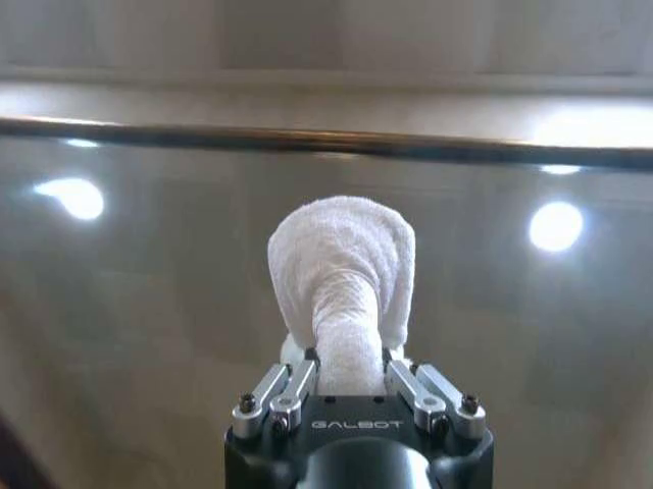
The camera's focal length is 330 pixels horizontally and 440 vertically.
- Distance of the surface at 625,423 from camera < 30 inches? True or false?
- False
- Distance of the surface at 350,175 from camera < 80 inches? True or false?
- True
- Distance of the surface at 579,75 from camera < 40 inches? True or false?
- True
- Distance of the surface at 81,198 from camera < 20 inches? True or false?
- False
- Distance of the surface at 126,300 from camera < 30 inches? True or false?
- False
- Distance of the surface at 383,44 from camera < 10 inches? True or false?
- False
